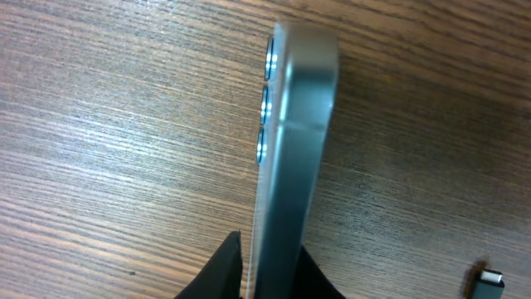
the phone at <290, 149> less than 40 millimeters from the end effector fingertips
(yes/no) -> No.
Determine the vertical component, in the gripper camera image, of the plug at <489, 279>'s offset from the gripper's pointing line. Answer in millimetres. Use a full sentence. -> In the wrist view, the vertical jog that puts the tool tip in line with the plug at <489, 279> is 53 millimeters down.
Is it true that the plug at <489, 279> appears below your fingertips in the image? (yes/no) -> Yes.
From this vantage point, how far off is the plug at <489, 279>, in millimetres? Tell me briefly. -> The depth of the plug at <489, 279> is 143 millimeters.
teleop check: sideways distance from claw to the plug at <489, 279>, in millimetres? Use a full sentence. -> Taken left-right from the claw, the plug at <489, 279> is located 121 millimeters to the right.
